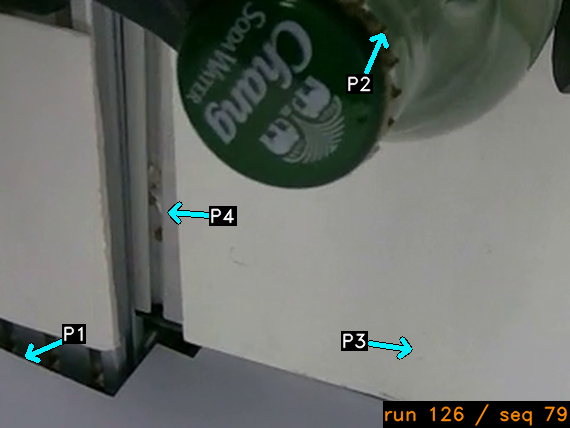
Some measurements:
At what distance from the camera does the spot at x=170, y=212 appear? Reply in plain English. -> 33.9 cm from the camera.
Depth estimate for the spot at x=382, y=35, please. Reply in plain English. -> The depth is 8.8 cm.
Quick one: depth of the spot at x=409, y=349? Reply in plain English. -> 30.8 cm, roughly.
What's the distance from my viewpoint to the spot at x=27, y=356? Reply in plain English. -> 40.8 cm or so.
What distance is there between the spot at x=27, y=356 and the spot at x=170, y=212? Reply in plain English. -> Estimated: 13.8 cm.
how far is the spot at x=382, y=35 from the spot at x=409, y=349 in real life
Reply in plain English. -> Estimated: 24.0 cm.
